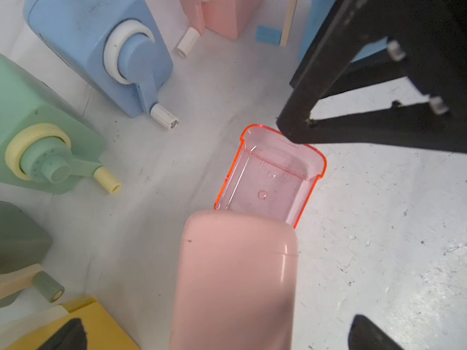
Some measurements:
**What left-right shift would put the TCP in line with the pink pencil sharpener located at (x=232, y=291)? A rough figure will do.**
Right 0.01 m

